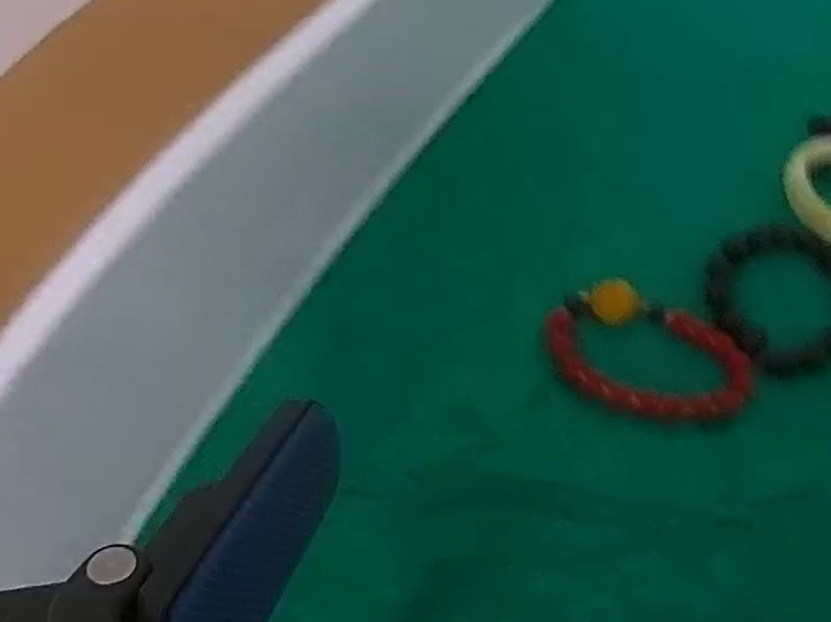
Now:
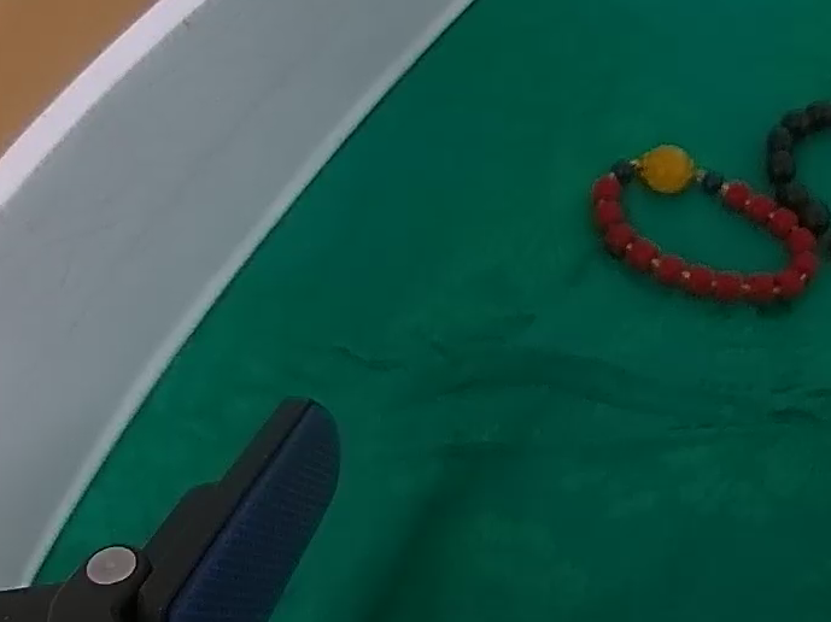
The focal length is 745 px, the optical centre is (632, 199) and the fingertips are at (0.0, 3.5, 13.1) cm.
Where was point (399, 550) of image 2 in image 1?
out of view
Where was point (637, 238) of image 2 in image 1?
[588, 368]
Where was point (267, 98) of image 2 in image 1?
[247, 251]
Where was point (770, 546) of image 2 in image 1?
out of view
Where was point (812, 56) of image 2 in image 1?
[750, 177]
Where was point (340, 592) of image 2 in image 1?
out of view
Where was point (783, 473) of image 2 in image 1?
[728, 575]
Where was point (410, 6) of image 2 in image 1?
[374, 150]
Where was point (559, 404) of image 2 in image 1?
[524, 520]
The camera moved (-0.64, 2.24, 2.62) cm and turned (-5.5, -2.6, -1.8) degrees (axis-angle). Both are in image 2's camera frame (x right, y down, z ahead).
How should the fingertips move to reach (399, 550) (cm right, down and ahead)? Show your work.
Same point in image 1: out of view, so can't triangulate
Depth: about 17.8 cm
Right of the camera: about -6.3 cm
Down from the camera: about 9.5 cm
Offset = (right, down, depth) - fingertips = (-6.3, 9.5, 17.8) - (0.0, 3.5, 13.1) = (-6.3, 6.0, 4.7) cm
Would closing now pinch that exact spot? no
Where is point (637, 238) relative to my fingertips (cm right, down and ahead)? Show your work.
Same point in image 1: (588, 368)
Lens distortion: small
Without the rotation = (588, 368) rotated by (5.5, 2.6, 1.8) degrees = (618, 293)
Shift in y = 293 - 238 = 55 px
Pixels from centre = 293 - 199 = 94 px
Depth = (focal length * move down - pixels from centre * move ahead) / shift = (745 * 2.24 - 94 * 2.62) / 55 = (1668.8 - 246.28) / 55 = 1422.52 / 55 = 25.9 cm
Right of the camera = (x - centre x) * depth / focal length = (637 - 632) * 25.9 / 745 = 0.2 cm
Down from the camera = (y - centre y) * depth / focal length = (238 - 199) * 25.9 / 745 = 1.4 cm
Offset = (right, down, depth) - fingertips = (0.2, 1.4, 25.9) - (0.0, 3.5, 13.1) = (0.2, -2.1, 12.8) cm
Would closing now pinch that exact spot? no
